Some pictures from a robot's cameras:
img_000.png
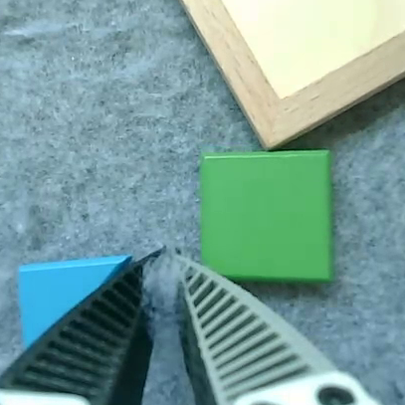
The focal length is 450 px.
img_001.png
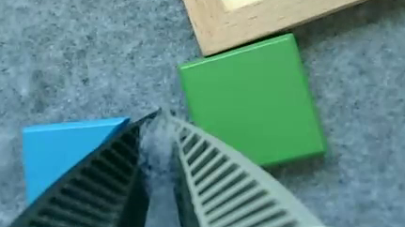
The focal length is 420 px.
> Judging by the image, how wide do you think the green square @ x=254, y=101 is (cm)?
3.3 cm.
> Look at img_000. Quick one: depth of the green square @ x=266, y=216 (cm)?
12.0 cm.
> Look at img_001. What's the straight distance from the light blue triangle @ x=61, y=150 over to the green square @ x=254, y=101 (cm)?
6.0 cm.
